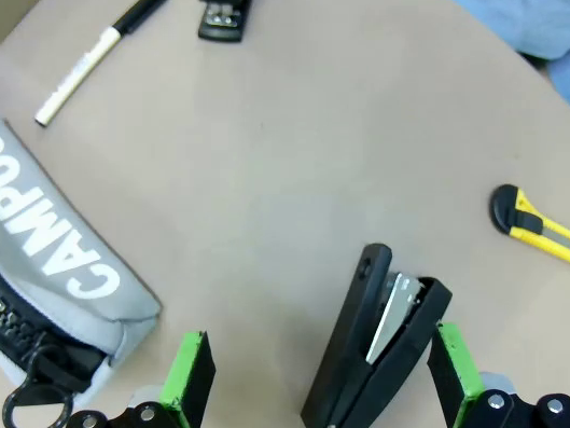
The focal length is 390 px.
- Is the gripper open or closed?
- Open
- distance camera the point at column 294, row 38
Report lengths in m. No need to be exact. Format: JSON
- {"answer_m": 0.27}
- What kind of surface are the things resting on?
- A plain beige-grey tabletop
- Estimate the distance between the camera and the point at column 156, row 262. Report lengths in m. No need to be exact. Format: JSON
- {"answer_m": 0.24}
- distance camera the stapler at column 374, row 344
Report lengths in m. No need to be exact. Format: JSON
- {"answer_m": 0.21}
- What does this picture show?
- A black stapler lies near two green-and-black gripper fingers, with a grey pouch, a marker, a yellow and black cutter and another black item with a metal plate around it.
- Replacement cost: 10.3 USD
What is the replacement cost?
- 10.3 USD
